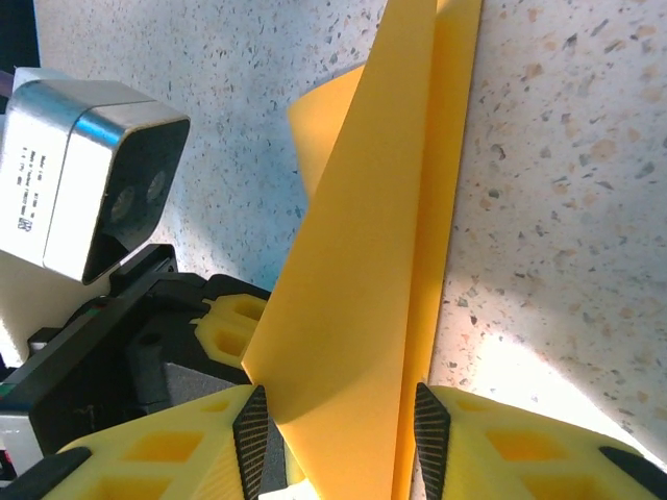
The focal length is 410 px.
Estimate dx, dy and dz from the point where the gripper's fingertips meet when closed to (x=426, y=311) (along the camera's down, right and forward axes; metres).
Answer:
(-0.018, 0.025, 0.026)

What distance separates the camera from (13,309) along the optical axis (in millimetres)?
118

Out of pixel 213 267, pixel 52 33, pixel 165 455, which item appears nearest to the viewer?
pixel 165 455

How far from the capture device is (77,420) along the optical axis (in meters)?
0.102

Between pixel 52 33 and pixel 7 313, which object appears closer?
pixel 7 313

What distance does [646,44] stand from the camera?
0.079 m

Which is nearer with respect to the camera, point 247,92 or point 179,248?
point 247,92

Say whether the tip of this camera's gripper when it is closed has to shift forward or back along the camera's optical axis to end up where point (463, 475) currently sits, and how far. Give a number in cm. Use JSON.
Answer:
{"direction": "back", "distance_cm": 3.1}

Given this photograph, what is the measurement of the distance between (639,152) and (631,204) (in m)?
0.011

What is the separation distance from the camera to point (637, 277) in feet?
0.280

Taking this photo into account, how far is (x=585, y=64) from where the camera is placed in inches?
3.42

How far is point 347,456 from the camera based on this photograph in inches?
4.32

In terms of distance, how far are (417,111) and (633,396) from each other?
0.079 meters

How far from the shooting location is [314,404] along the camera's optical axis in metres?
0.103

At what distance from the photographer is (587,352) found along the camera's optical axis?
0.094 meters

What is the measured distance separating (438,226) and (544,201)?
27 mm

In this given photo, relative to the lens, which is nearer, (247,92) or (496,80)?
(496,80)

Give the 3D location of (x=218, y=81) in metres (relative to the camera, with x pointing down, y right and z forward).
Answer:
(-0.084, -0.057, 0.198)

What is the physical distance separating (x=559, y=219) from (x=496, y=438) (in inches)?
2.12

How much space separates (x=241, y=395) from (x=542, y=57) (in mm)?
100

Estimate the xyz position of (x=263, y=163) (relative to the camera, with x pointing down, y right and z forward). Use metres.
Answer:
(-0.040, -0.032, 0.179)

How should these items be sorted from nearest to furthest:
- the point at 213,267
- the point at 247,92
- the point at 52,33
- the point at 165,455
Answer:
the point at 165,455, the point at 247,92, the point at 213,267, the point at 52,33

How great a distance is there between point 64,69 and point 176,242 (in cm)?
29.9

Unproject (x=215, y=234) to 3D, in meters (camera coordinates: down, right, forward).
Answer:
(-0.010, -0.065, 0.221)

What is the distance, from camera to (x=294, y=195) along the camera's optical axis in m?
0.166

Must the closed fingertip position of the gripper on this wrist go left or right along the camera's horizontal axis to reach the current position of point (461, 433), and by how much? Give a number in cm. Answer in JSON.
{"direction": "right", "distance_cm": 1.9}

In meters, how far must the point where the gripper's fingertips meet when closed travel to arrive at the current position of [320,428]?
0.018
